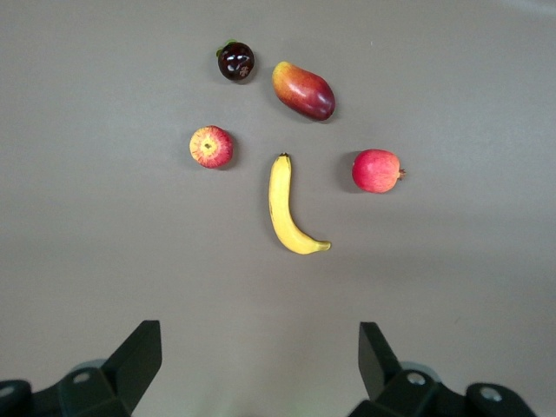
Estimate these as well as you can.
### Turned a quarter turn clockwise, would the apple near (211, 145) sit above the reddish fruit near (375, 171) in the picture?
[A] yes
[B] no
A

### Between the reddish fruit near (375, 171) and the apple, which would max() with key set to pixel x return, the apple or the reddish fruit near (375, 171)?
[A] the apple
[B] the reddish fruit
B

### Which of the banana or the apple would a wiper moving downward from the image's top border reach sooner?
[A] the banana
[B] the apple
B

